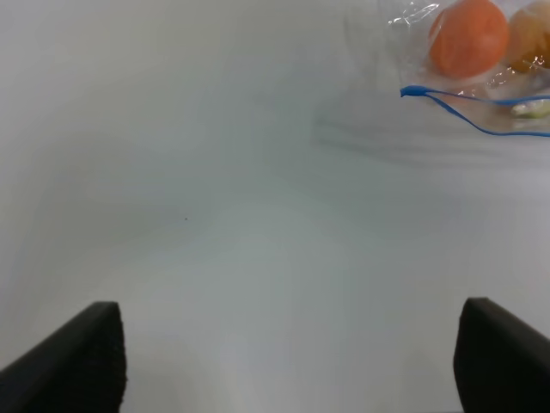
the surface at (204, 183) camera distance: 15.7 in
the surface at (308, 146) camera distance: 16.6 in
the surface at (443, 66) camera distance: 17.7 in
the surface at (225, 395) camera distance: 12.5 in
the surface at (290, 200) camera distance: 15.7 in
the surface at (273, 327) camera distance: 13.6 in
